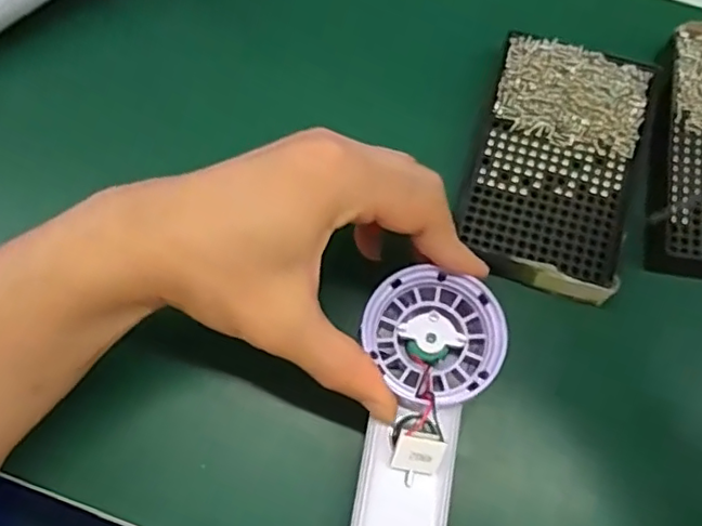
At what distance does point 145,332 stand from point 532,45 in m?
0.273

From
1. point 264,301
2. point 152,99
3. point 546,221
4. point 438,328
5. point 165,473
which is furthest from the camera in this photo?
point 152,99

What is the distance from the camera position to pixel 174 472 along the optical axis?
1.278ft

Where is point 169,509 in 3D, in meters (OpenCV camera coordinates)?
(-0.114, 0.156, 0.385)

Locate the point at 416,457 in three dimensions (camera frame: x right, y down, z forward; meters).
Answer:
(0.027, 0.083, 0.260)

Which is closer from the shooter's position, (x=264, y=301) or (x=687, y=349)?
(x=264, y=301)

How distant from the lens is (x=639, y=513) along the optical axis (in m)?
0.334

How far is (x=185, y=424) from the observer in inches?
15.45

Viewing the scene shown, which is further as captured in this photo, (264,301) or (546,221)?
(546,221)

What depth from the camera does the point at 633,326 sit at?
1.174 feet

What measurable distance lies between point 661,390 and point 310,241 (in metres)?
0.227

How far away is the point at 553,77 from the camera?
0.360m

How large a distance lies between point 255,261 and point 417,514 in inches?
5.05

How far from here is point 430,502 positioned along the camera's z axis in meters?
0.265

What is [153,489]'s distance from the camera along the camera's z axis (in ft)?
1.250

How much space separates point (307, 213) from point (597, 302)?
0.178 metres

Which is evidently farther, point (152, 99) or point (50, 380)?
point (152, 99)

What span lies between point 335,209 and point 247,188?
35mm

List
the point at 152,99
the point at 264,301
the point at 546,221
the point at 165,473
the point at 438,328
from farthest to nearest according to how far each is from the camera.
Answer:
the point at 152,99
the point at 165,473
the point at 546,221
the point at 438,328
the point at 264,301

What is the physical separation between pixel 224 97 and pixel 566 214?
0.876 ft

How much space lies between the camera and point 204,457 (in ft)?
1.312

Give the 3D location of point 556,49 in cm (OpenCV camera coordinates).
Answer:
(11.4, -11.7, 36.4)

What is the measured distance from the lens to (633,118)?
35.5 centimetres
